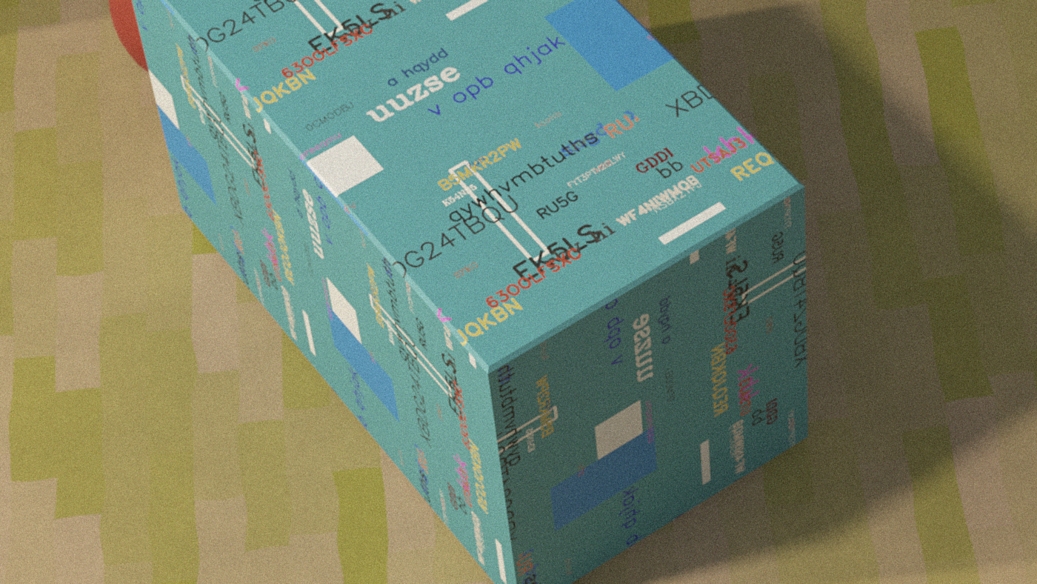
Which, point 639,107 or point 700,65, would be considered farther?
point 700,65

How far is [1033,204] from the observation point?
2.356 ft

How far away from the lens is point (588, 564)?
26.23 inches

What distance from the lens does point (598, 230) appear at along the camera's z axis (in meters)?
0.62

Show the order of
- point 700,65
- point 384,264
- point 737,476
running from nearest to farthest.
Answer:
1. point 384,264
2. point 737,476
3. point 700,65

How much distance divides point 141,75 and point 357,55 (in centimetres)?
12.2

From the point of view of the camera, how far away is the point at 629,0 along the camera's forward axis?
76.3cm

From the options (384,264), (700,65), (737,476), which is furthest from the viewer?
(700,65)

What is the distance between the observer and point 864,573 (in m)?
0.66

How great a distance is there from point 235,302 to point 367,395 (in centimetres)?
5.2

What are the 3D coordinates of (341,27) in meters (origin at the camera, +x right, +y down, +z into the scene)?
(-0.034, -0.051, 0.655)

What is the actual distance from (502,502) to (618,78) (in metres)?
0.08

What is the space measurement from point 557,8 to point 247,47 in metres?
0.06

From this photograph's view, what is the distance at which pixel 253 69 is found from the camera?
650 millimetres

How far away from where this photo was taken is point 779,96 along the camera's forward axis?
74.2cm

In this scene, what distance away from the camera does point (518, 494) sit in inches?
24.96

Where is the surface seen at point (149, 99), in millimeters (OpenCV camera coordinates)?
(-82, -43, 756)

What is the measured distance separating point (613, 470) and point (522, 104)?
72mm

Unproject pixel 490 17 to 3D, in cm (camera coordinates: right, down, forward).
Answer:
(-0.5, -5.3, 65.4)

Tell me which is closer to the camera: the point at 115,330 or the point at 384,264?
the point at 384,264

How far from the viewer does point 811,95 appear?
29.20 inches

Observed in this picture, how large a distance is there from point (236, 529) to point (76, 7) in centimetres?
15.2
